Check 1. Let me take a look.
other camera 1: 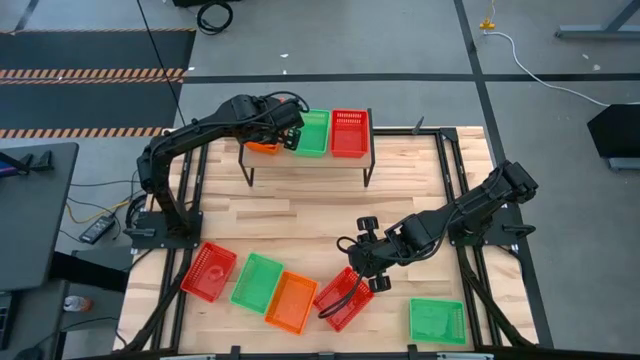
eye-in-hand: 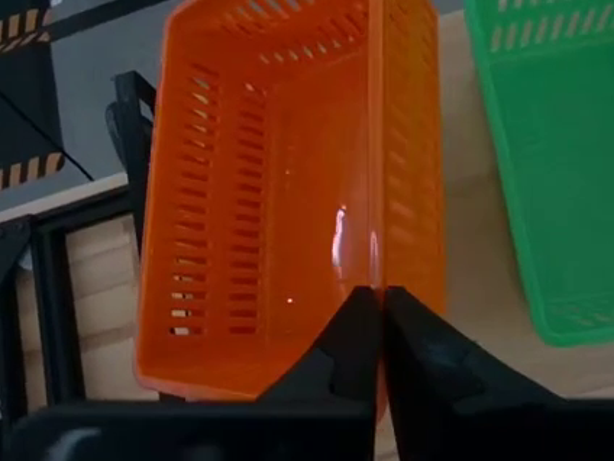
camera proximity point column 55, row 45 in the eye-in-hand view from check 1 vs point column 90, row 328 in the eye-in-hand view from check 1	Point column 90, row 328 in the eye-in-hand view from check 1
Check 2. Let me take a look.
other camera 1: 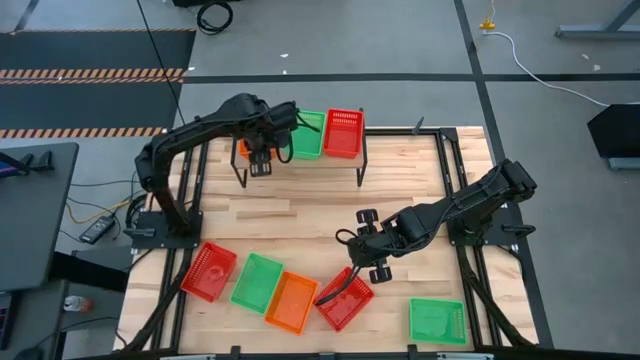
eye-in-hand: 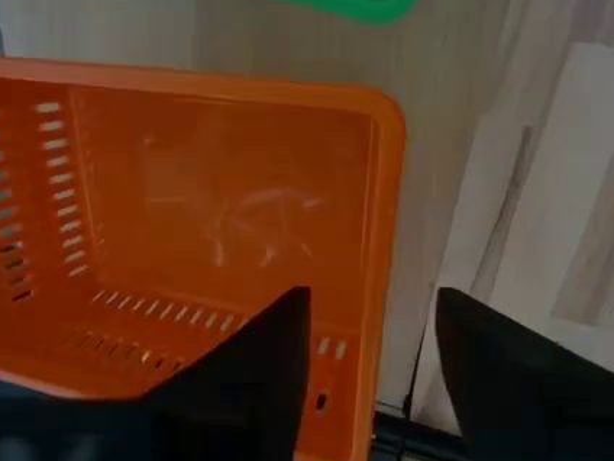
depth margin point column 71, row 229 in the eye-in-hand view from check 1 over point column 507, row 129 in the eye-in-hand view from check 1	7 cm
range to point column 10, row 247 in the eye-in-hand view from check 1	44 cm
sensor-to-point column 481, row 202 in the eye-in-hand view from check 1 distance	36 cm
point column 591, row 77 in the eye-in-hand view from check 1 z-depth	36 cm
